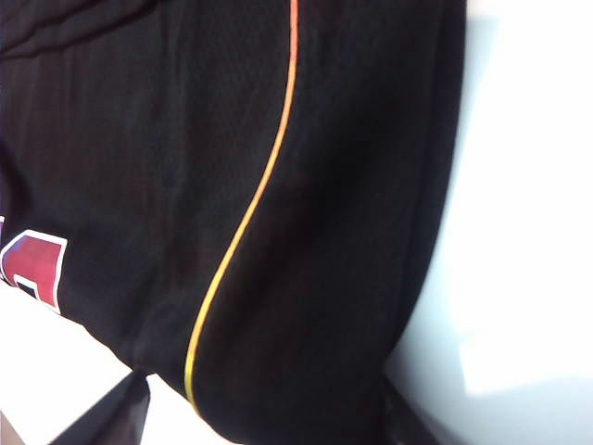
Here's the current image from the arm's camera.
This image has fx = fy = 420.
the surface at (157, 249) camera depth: 6.1 inches
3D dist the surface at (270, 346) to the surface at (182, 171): 2.7 inches
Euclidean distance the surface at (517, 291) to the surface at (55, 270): 7.0 inches
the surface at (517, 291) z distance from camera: 3.4 inches
